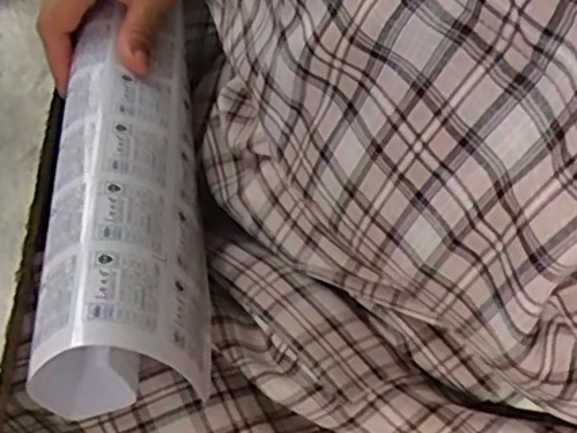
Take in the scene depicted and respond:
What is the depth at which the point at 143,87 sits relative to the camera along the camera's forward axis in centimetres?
44.2

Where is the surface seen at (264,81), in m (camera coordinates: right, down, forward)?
(-0.010, -0.054, 0.309)

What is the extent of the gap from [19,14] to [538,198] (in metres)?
0.43

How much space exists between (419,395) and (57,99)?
281 millimetres

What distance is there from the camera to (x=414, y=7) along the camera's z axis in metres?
0.22

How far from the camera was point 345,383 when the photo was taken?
0.36 m

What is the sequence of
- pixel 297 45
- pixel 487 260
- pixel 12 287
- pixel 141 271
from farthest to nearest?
pixel 12 287, pixel 141 271, pixel 297 45, pixel 487 260

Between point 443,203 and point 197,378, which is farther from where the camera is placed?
point 197,378

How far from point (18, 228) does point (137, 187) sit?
0.08 metres

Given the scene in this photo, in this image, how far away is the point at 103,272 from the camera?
0.35 metres

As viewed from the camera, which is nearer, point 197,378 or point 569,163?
point 569,163

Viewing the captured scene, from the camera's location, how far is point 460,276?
25.6 cm

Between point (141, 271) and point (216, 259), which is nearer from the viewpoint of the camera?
point (141, 271)

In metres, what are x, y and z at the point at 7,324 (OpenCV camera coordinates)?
(-0.140, 0.053, 0.385)

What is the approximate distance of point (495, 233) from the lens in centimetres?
22.6

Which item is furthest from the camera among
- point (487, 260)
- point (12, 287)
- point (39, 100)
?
point (39, 100)

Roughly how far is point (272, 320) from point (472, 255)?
0.544ft

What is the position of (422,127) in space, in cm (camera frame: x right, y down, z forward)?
(4.1, -2.7, 23.8)

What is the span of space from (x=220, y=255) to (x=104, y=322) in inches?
4.24

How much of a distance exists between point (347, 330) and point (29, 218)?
0.19 m

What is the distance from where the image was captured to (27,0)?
540 mm

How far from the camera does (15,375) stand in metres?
0.39

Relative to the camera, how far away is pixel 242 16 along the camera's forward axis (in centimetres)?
33.6
